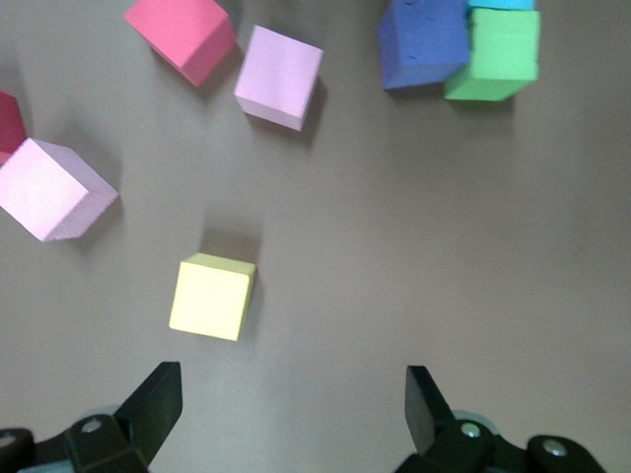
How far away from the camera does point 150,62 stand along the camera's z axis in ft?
1.213

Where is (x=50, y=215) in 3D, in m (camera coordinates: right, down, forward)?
(-0.226, -0.022, 0.319)

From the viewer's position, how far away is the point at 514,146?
0.403 m

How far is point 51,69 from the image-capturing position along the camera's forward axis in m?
0.364

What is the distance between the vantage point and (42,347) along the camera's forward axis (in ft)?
1.275

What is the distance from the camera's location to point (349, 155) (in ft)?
1.287

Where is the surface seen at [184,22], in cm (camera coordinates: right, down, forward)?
(-11.1, -18.1, 31.4)

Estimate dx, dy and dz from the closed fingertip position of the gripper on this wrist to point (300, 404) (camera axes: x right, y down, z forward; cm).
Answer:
(-1.0, 11.6, 25.1)

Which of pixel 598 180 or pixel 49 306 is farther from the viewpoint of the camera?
pixel 598 180

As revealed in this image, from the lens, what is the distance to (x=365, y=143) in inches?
15.43

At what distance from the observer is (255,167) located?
387 mm

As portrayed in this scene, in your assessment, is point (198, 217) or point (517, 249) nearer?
point (198, 217)

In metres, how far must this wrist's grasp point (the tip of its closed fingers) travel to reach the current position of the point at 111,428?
0.077

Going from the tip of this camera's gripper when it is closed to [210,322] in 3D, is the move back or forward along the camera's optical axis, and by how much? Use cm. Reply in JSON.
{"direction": "forward", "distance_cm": 17.0}

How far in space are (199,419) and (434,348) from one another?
26.6 centimetres

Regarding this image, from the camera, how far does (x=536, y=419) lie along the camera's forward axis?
43.8cm

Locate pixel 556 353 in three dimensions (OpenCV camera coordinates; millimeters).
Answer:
(271, 128, 431)

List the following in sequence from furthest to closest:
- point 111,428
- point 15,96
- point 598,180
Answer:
point 598,180 → point 15,96 → point 111,428

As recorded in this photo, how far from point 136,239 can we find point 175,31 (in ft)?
0.651

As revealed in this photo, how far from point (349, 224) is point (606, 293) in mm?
305

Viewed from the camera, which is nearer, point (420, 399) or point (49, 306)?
point (420, 399)

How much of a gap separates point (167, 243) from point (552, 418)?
474 mm

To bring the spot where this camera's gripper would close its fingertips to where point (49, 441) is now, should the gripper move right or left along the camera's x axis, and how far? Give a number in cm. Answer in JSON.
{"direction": "left", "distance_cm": 6.4}

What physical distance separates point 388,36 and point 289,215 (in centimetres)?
19.2

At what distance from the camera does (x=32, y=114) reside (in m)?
0.366

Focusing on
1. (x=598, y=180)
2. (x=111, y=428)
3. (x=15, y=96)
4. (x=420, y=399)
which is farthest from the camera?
(x=598, y=180)

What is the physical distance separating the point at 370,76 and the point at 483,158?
0.147m
